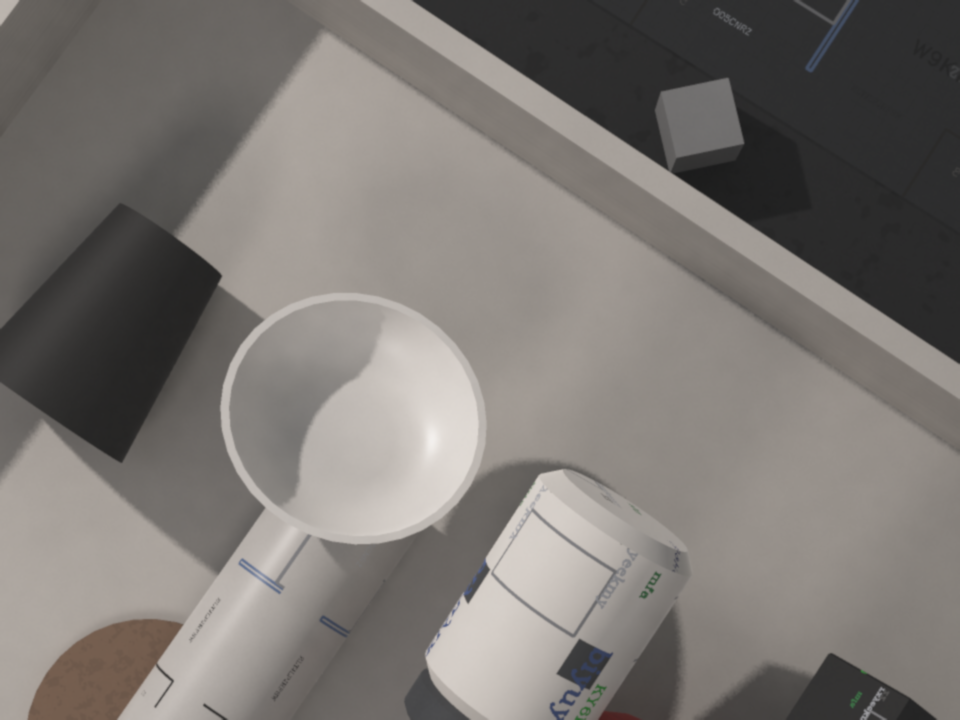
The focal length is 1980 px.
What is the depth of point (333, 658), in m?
0.77
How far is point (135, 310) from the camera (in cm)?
73.2
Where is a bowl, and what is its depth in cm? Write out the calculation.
Position in the image: (353, 418)
Endpoints: (260, 325), (447, 512)
Span in pixels = √((447 − 260)² + (512 − 325)²) = 264 px
Physical span ≈ 9.6 cm
Distance = focal length × physical span ÷ span in pixels = 1980 × 9.6 ÷ 264 = 72.0 cm
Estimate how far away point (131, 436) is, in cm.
74.8
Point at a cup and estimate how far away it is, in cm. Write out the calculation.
Position in the image: (107, 329)
Endpoints: (48, 415), (169, 233)
Span in pixels = √((169 − 48)² + (415 − 233)²) = 219 px
Physical span ≈ 8.1 cm
Distance = focal length × physical span ÷ span in pixels = 1980 × 8.1 ÷ 219 = 73.2 cm
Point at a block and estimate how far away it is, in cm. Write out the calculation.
Position in the image: (699, 125)
Endpoints: (691, 86), (707, 165)
Span in pixels = √((707 − 691)² + (165 − 86)²) = 81 px
Physical span ≈ 3.3 cm
Distance = focal length × physical span ÷ span in pixels = 1980 × 3.3 ÷ 81 = 80.7 cm
